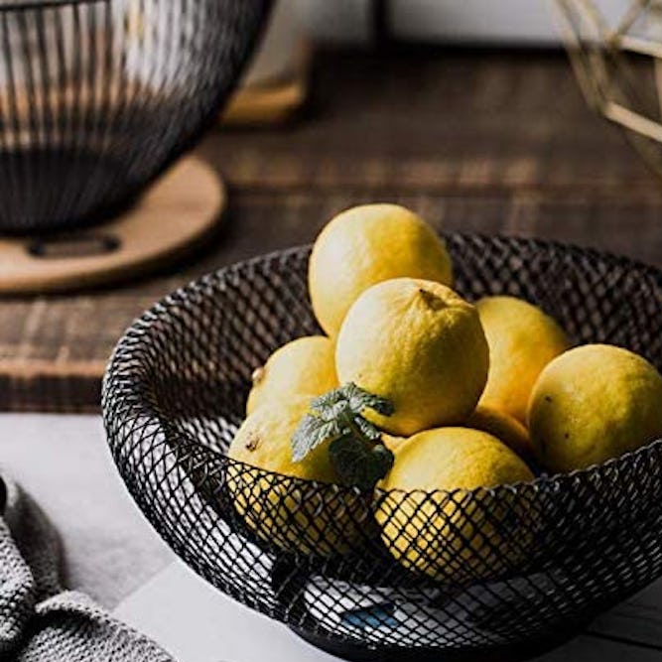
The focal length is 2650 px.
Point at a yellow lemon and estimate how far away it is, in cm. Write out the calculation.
Location: (414, 352)
Endpoints: (364, 293), (467, 416)
Size in pixels = √((467 - 364)² + (416 - 293)²) = 160 px
Actual size ≈ 6.6 cm
Depth = focal length · actual size / size in pixels = 2650 · 6.6 / 160 = 109.3 cm
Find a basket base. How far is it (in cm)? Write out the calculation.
Location: (438, 658)
Endpoints: (291, 628), (571, 638)
Size in pixels = √((571 - 291)² + (638 - 628)²) = 280 px
Actual size ≈ 12.0 cm
Depth = focal length · actual size / size in pixels = 2650 · 12.0 / 280 = 113.6 cm
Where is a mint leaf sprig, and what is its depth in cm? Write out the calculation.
Location: (346, 435)
Endpoints: (317, 397), (381, 477)
Size in pixels = √((381 - 317)² + (477 - 397)²) = 102 px
Actual size ≈ 4.2 cm
Depth = focal length · actual size / size in pixels = 2650 · 4.2 / 102 = 109.1 cm
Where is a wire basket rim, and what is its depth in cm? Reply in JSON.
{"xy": [544, 475], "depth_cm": 106.7}
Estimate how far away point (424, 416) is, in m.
1.096
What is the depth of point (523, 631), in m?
1.100
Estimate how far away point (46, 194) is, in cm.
153.8
